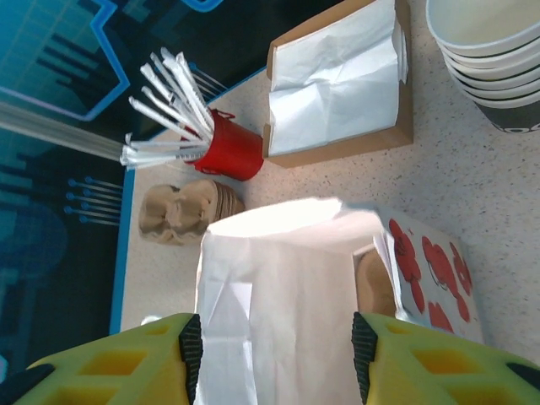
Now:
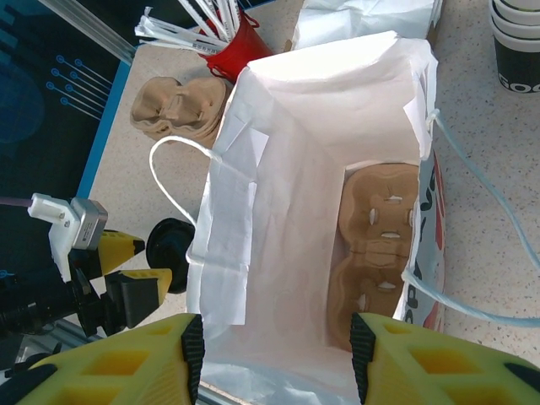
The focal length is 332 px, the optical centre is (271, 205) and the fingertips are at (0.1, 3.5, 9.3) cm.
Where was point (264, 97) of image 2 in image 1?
[237, 244]
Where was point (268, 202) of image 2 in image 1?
[270, 349]
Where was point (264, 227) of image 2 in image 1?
[272, 380]
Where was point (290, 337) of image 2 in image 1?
out of view
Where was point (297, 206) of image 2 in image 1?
[306, 330]
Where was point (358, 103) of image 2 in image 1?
[338, 224]
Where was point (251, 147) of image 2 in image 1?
[236, 302]
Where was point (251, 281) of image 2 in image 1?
out of view
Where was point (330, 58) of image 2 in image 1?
[286, 215]
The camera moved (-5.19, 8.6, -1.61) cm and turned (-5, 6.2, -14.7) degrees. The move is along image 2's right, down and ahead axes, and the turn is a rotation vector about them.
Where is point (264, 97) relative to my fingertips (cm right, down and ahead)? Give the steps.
Same point in image 1: (237, 244)
Lens distortion: small
With the camera's turn undone = (237, 244) rotated by (5, -6.2, 14.7) degrees = (196, 201)
Disparity in y = 201 − 97 = 104 px
Pixels from centre = 201 − 205 = -4 px
Depth = (focal length × move down − pixels from centre × move ahead) / disparity = (332 × 8.6 − (-4) × (-1.61)) / 104 = (2855.2 − 6.44) / 104 = 2848.76 / 104 = 27.4 cm
Right of the camera = (x − centre x) × depth / focal length = (264 − 271) × 27.4 / 332 = -0.6 cm
Down from the camera = (y − centre y) × depth / focal length = (97 − 205) × 27.4 / 332 = -8.9 cm
From the fingertips = (right, down, depth) − fingertips = (-0.6, -8.9, 27.4) − (0.1, 3.5, 9.3) = (-0.7, -12.4, 18.1) cm
Is that point where the fingertips would close? no
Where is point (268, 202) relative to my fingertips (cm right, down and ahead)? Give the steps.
Same point in image 1: (270, 349)
Lens distortion: small
With the camera's turn undone = (270, 349) rotated by (5, -6.2, 14.7) degrees = (203, 308)
Disparity in y = 308 − 202 = 106 px
Pixels from centre = 308 − 205 = 103 px
Depth = (focal length × move down − pixels from centre × move ahead) / disparity = (332 × 8.6 − 103 × (-1.61)) / 106 = (2855.2 − (-165.83)) / 106 = 3021.03 / 106 = 28.5 cm
Right of the camera = (x − centre x) × depth / focal length = (268 − 271) × 28.5 / 332 = -0.3 cm
Down from the camera = (y − centre y) × depth / focal length = (202 − 205) × 28.5 / 332 = -0.3 cm
From the fingertips = (right, down, depth) − fingertips = (-0.3, -0.3, 28.5) − (0.1, 3.5, 9.3) = (-0.4, -3.8, 19.2) cm
Is that point where the fingertips would close? no
